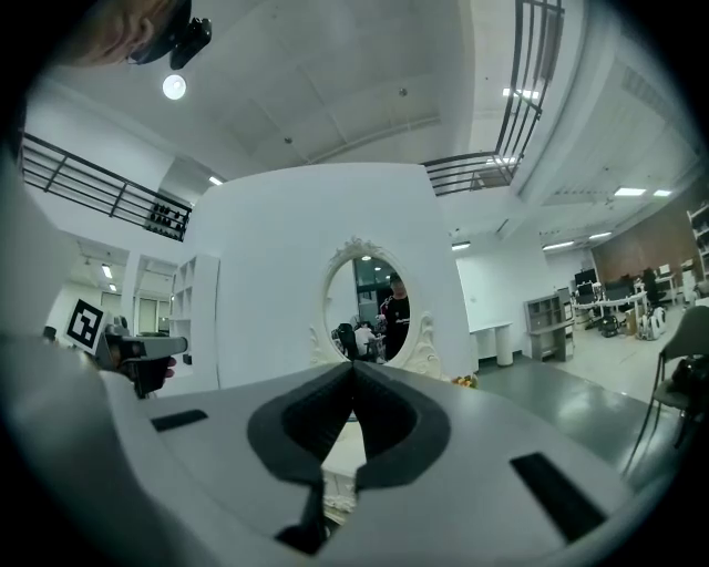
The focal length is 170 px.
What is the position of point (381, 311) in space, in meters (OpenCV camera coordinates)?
(0.129, 0.150, 0.810)

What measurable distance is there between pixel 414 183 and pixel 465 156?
8.617ft

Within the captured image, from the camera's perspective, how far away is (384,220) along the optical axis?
2.763 ft

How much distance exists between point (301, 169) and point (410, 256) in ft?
3.649

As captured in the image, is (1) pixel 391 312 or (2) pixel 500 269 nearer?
(1) pixel 391 312

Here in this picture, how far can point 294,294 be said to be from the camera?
0.959 m

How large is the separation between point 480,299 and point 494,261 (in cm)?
97.2

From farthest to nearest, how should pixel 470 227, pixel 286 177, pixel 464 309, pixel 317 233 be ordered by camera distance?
pixel 470 227 > pixel 286 177 > pixel 317 233 > pixel 464 309

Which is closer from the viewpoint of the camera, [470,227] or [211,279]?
[211,279]

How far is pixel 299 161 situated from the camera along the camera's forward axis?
396.1 cm

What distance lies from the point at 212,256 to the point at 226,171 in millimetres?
3499

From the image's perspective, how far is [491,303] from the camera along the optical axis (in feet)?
10.191

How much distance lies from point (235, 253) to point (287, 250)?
0.663 meters

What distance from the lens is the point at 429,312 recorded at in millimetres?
693

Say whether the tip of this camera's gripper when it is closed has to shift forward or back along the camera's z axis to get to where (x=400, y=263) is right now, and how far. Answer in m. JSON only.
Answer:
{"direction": "forward", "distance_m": 0.654}

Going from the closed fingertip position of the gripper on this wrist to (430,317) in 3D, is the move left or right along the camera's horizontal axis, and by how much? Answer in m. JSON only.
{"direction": "right", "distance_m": 0.326}

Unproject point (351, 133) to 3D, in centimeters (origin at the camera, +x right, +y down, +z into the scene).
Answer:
(-9.5, -370.5, 336.1)

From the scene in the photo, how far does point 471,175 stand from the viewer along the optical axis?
221.4 cm

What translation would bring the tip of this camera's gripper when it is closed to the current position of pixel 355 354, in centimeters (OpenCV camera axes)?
(0.5, 32.2, 70.4)

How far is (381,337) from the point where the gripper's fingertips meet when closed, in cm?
72.8

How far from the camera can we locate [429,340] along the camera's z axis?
65.7 cm

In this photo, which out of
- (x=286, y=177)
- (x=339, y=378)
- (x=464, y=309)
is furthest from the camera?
(x=286, y=177)

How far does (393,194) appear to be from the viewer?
33.78 inches

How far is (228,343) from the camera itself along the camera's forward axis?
1122mm

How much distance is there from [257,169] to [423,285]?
536.0cm

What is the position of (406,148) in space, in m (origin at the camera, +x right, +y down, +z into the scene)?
(1.340, -3.527, 3.647)

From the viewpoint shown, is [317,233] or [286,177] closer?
[317,233]
